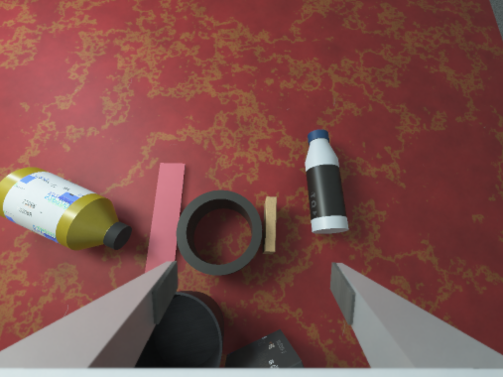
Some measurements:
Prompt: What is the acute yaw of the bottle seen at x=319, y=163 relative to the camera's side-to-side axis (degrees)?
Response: roughly 88°

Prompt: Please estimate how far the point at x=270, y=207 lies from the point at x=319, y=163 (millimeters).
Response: roughly 89 millimeters

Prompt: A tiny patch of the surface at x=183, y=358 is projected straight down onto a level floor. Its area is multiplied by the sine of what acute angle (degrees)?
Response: roughly 90°

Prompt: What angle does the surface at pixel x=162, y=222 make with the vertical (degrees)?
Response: roughly 90°

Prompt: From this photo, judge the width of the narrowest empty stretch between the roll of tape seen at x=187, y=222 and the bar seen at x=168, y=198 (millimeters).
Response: roughly 9 millimeters

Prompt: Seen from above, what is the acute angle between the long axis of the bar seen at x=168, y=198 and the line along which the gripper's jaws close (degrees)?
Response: roughly 90°

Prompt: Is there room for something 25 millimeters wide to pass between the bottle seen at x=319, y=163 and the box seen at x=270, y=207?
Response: yes

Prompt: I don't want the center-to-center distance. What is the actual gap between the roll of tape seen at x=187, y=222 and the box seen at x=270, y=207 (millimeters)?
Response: roughly 4 millimeters

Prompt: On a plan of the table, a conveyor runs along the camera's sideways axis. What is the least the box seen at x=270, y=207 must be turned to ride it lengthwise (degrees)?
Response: roughly 87°

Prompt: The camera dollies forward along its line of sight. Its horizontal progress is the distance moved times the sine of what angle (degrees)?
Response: roughly 19°

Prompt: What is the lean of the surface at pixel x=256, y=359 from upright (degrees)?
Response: roughly 0°

